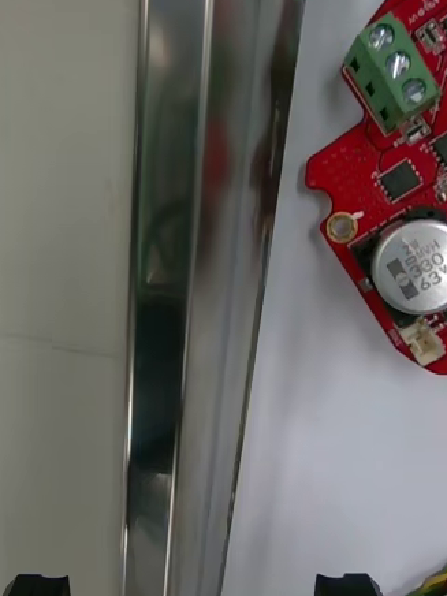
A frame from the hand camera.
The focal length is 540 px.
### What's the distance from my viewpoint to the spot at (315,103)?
about 109 mm

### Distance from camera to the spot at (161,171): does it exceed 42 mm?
yes

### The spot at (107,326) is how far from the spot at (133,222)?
about 44 mm

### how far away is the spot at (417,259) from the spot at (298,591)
about 103 mm

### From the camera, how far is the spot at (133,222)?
about 91 mm

